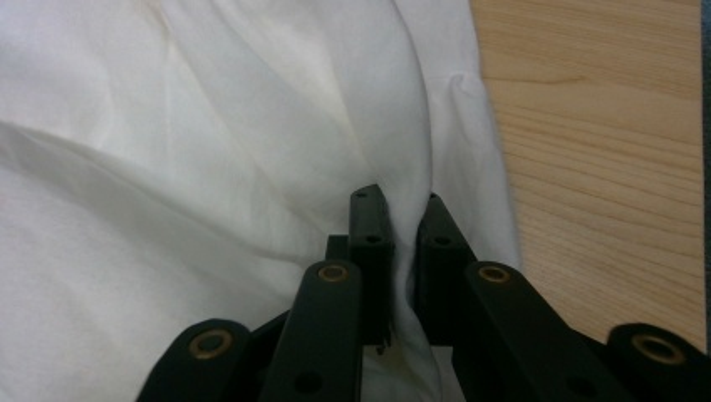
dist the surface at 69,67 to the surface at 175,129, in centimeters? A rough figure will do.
about 7 centimeters

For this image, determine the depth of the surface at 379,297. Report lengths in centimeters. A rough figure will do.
about 8 centimeters

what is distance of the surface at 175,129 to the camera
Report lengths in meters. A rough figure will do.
about 0.13 meters

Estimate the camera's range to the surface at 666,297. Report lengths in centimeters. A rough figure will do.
about 11 centimeters

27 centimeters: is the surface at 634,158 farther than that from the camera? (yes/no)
no

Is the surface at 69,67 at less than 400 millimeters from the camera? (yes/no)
yes

